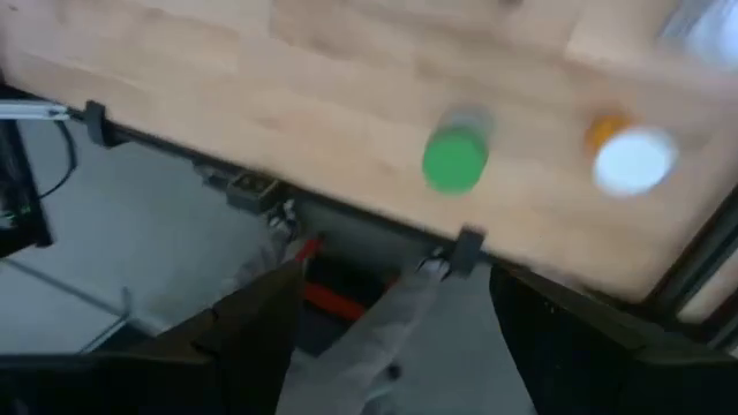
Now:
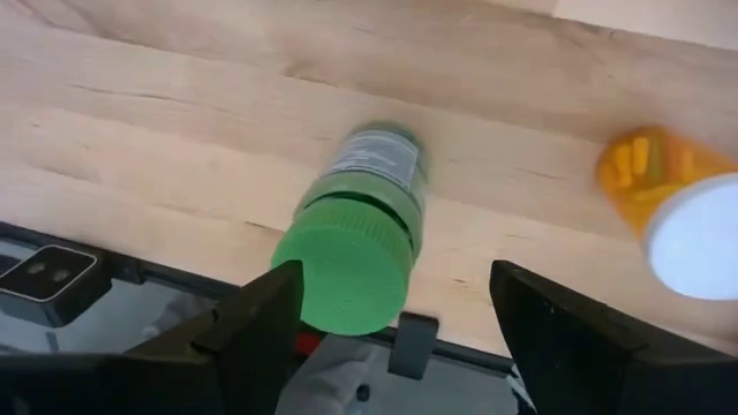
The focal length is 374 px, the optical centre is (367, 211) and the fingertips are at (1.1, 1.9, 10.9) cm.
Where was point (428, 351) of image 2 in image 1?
[475, 257]
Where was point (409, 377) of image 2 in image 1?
[461, 275]
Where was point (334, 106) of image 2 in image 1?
[440, 97]
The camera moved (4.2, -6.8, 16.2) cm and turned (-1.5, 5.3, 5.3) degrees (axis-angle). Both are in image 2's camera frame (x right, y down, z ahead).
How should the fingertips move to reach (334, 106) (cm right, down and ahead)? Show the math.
Same point in image 1: (440, 97)
Lens distortion: small
With the camera's turn undone = (440, 97) rotated by (1.5, -5.3, -5.3) degrees = (394, 83)
Shift in x = 394 - 334 = 60 px
Pixels from centre = 394 - 367 = 27 px
Depth = (focal length · move right - pixels from centre · move ahead) / shift = (374 · 4.2 - 27 · 16.2) / 60 = (1570.8 - 437.4) / 60 = 1133.4 / 60 = 18.9 cm
Right of the camera = (x - centre x) · depth / focal length = (334 - 367) · 18.9 / 374 = -1.7 cm
Down from the camera = (y - centre y) · depth / focal length = (106 - 211) · 18.9 / 374 = -5.3 cm
Offset = (right, down, depth) - fingertips = (-1.7, -5.3, 18.9) - (1.1, 1.9, 10.9) = (-2.8, -7.2, 8.0) cm
Is that point where the fingertips would close? no
